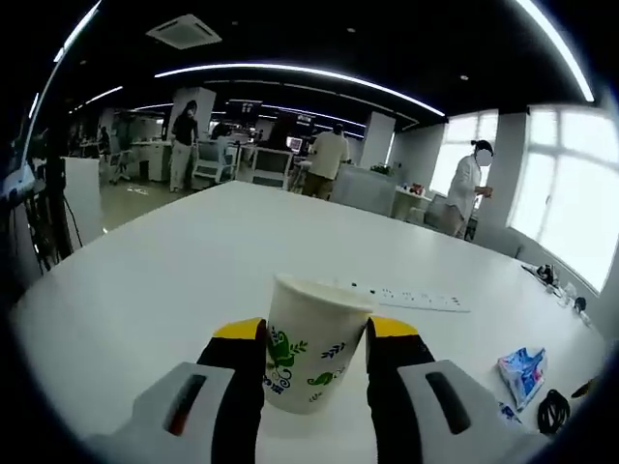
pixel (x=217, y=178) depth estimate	96.3 in.
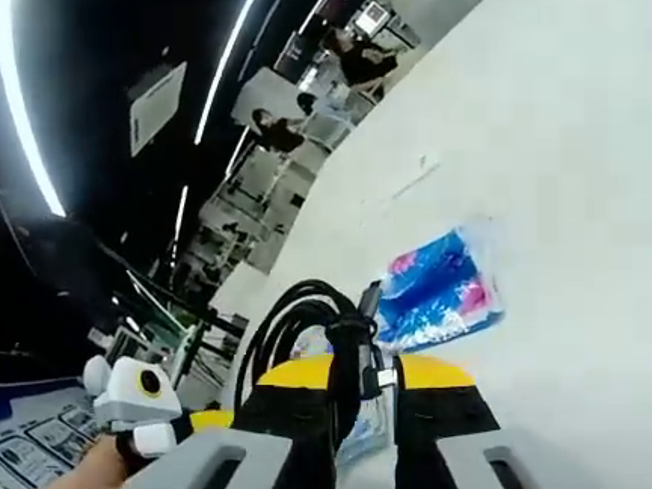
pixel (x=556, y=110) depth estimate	8.8 in.
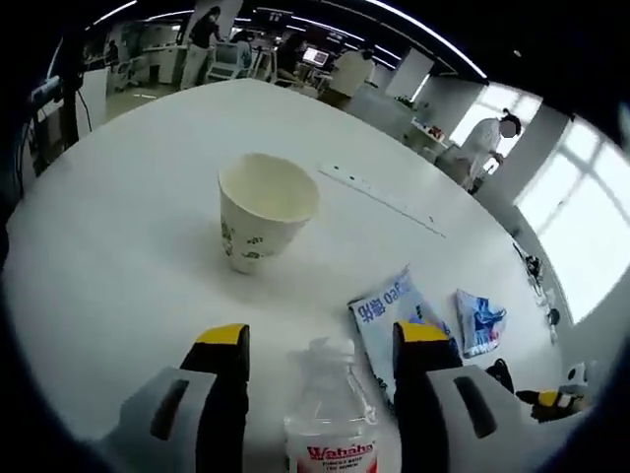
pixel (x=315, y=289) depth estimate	7.5 in.
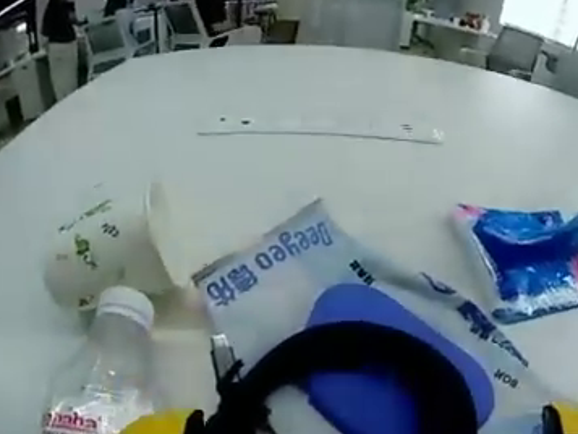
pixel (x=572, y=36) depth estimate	81.1 in.
